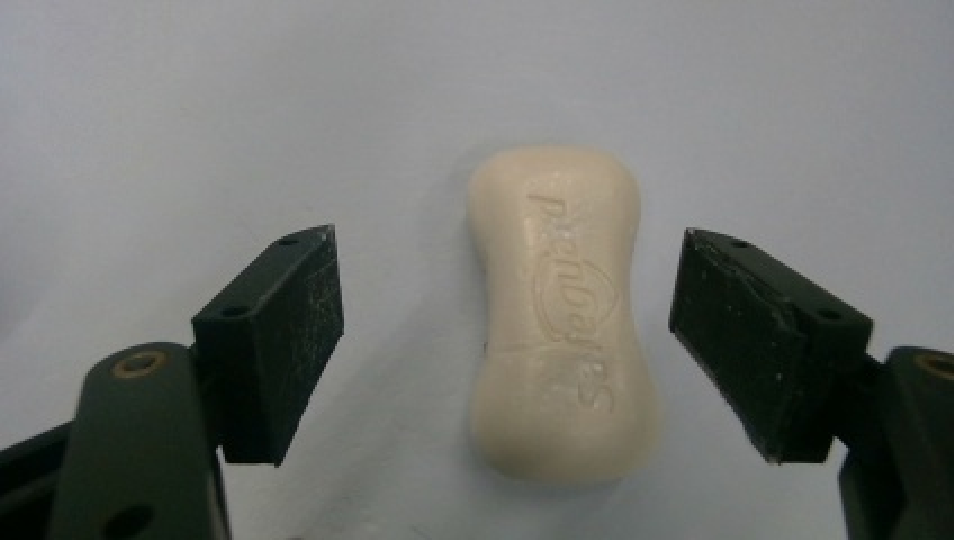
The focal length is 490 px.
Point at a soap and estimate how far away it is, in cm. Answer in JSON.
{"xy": [565, 403], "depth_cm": 11.9}
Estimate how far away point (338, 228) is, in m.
0.158
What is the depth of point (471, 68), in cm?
17.1
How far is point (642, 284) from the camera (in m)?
0.158
